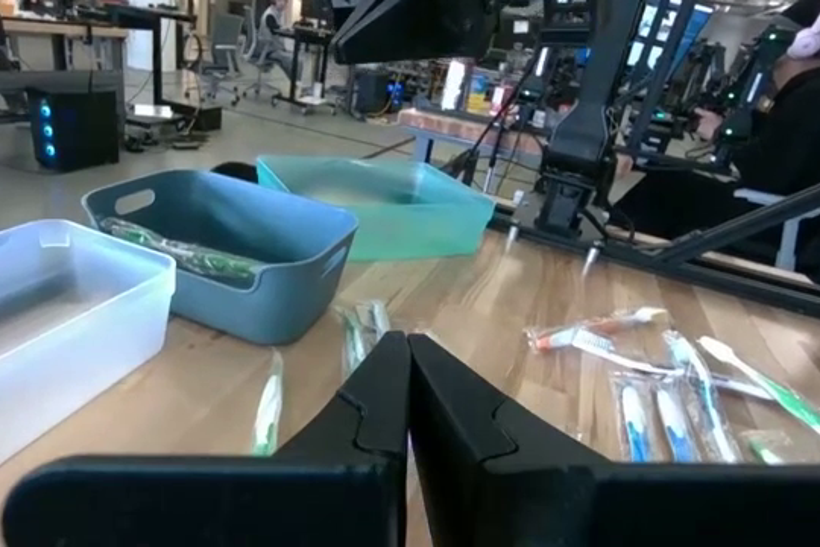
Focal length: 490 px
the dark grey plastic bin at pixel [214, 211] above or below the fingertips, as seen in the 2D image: above
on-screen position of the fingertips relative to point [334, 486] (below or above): above
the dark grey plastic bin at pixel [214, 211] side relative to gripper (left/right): left
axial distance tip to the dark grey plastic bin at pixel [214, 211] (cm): 39.7
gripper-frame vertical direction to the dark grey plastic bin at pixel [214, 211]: down
